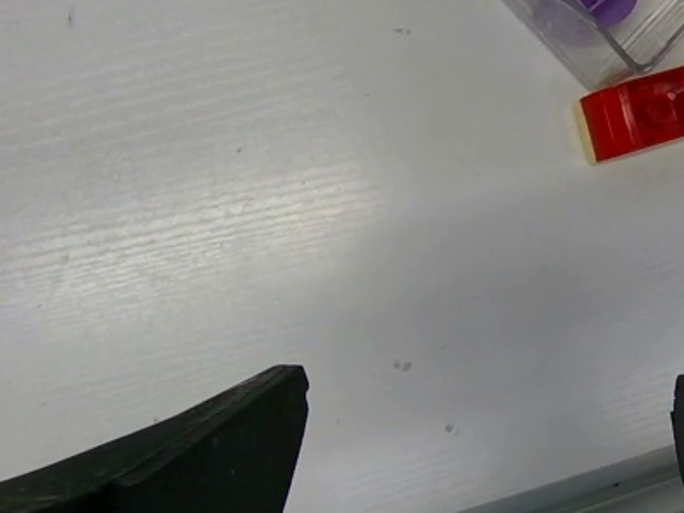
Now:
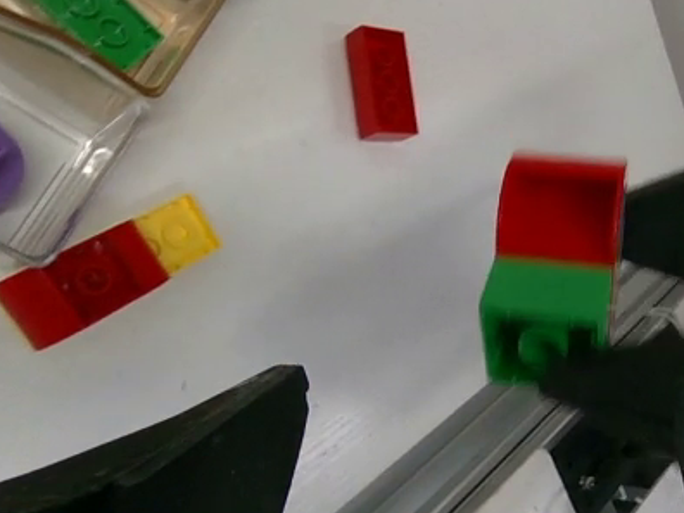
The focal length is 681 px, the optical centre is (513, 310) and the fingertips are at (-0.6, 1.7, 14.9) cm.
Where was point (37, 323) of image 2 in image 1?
[602, 138]
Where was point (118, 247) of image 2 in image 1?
[682, 86]
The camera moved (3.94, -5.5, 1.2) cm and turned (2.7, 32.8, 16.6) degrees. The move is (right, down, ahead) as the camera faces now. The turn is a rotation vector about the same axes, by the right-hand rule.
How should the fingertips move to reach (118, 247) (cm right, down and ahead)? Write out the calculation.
Match in image 1: (682, 86)
Lens distortion: small
With the camera's turn undone = (682, 86) rotated by (-2.7, -32.8, -16.6) degrees = (215, 130)
Shift in y = 130 - 247 = -117 px
Pixels from centre = 130 - 310 = -180 px
Depth = (focal length * move down - pixels from centre * move ahead) / shift = (681 * (-5.5) - (-180) * 1.2) / (-117) = (-3745.5 - (-216)) / (-117) = -3529.5 / (-117) = 30.2 cm
Right of the camera ≈ -17.7 cm
Down from the camera ≈ -2.8 cm
Offset = (right, down, depth) - fingertips = (-17.7, -2.8, 30.2) - (-0.6, 1.7, 14.9) = (-17.1, -4.5, 15.3) cm
Between the fingers? no
